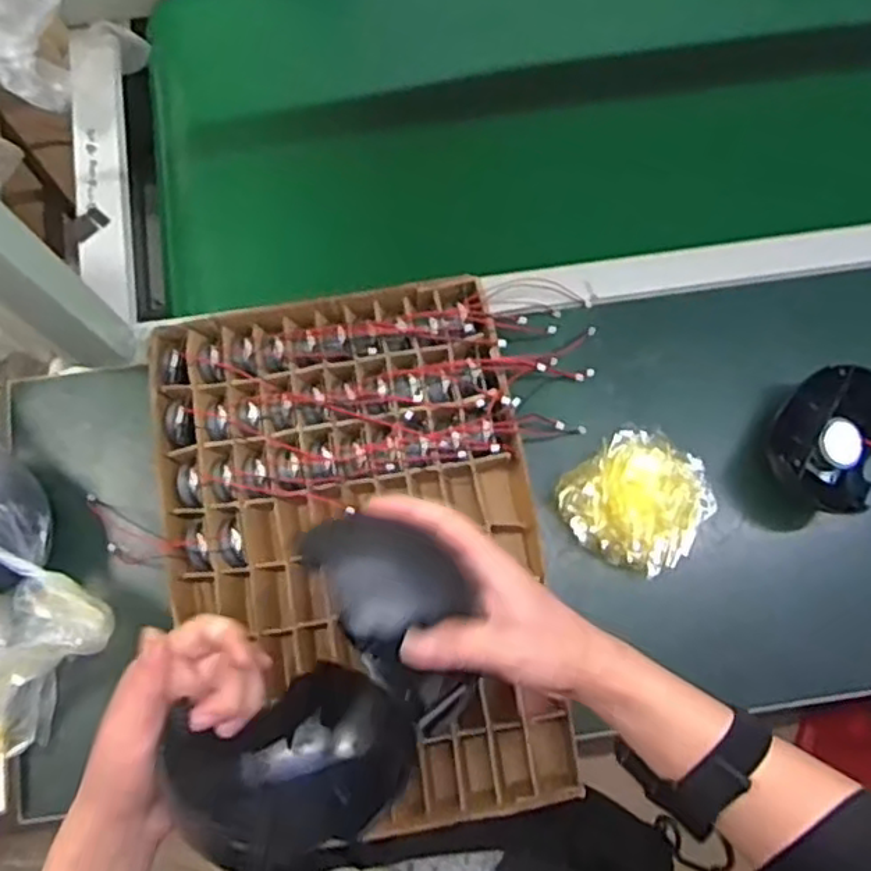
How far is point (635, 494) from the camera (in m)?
0.648
